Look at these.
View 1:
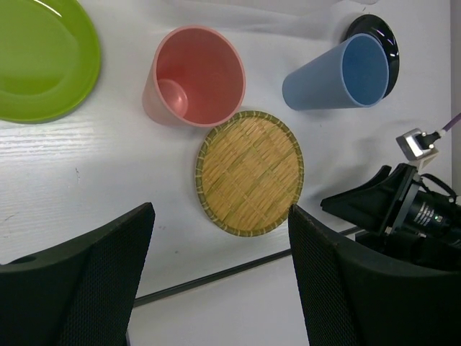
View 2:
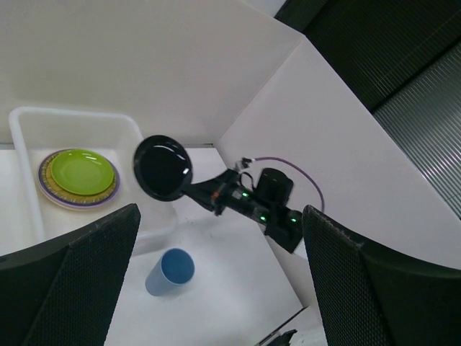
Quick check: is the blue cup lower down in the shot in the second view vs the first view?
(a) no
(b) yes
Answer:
(b) yes
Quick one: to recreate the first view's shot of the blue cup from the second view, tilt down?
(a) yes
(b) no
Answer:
(a) yes
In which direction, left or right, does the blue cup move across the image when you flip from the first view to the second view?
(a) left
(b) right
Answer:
(a) left
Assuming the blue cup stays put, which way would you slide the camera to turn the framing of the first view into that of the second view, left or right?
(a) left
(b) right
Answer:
(b) right
